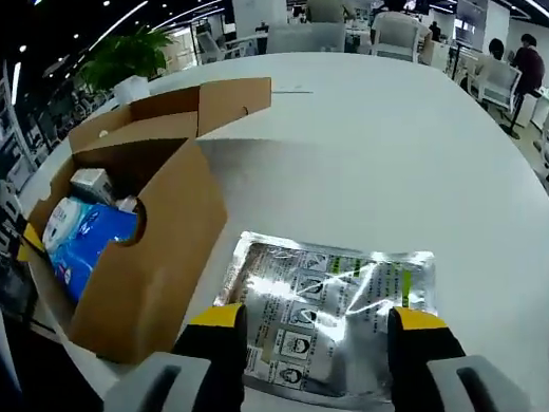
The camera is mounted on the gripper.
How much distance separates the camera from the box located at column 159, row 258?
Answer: 127 mm
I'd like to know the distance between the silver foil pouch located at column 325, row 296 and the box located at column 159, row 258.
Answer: 117 mm
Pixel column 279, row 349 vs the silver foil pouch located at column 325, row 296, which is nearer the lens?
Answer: pixel column 279, row 349
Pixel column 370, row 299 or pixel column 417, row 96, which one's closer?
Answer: pixel column 370, row 299
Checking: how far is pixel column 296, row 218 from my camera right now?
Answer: 202 mm
